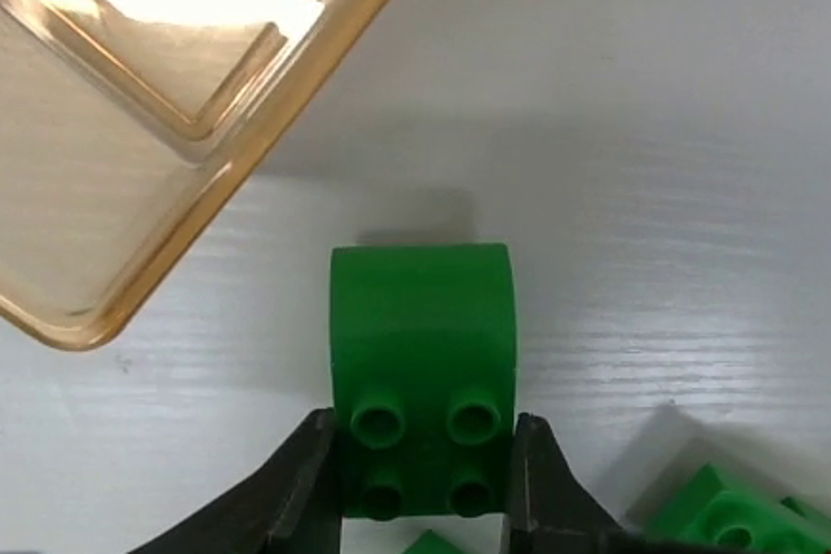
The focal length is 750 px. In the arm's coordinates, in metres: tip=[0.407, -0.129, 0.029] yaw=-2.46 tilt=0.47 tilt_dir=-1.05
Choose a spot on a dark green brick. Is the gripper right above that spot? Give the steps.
Dark green brick: pixel (423, 365)
Spot straight below the gripper: (401, 436)
Offset right in the picture: about 0.003 m
Offset up in the picture: about 0.022 m
Picture right, in the arm's axes = (cos(yaw), sin(yaw)) = (cos(-2.46), sin(-2.46)) = (-0.777, -0.630)
Picture up, in the arm's axes = (-sin(yaw), cos(yaw)) = (0.630, -0.777)
Move = offset right * picture right + offset up * picture up = 0.003 * (-0.777, -0.630) + 0.022 * (0.630, -0.777) = (0.012, -0.019) m
Target = tip + move = (0.407, -0.129) + (0.012, -0.019) = (0.419, -0.148) m
Distance to move = sqrt(0.012^2 + (-0.019)^2) = 0.022 m
Lined up (within 0.02 m)? 0.022 >= 0.02, so no
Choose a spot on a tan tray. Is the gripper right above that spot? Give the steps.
Tan tray: pixel (107, 79)
Spot straight below the gripper: (401, 436)
Offset right in the picture: about -0.050 m
Offset up in the picture: about 0.066 m
Picture right, in the arm's axes = (cos(yaw), sin(yaw)) = (cos(-2.46), sin(-2.46)) = (-0.777, -0.630)
Picture up, in the arm's axes = (-sin(yaw), cos(yaw)) = (0.630, -0.777)
Move = offset right * picture right + offset up * picture up = -0.050 * (-0.777, -0.630) + 0.066 * (0.630, -0.777) = (0.080, -0.020) m
Target = tip + move = (0.407, -0.129) + (0.080, -0.020) = (0.487, -0.149) m
Distance to move = sqrt(0.080^2 + (-0.020)^2) = 0.082 m
Lined up (within 0.02 m)? 0.082 >= 0.02, so no
